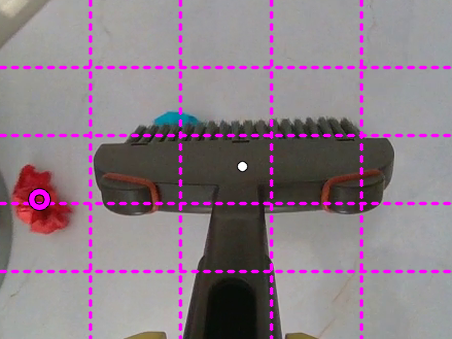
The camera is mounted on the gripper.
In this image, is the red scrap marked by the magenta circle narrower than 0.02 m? no
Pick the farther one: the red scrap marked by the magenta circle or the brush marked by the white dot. the red scrap
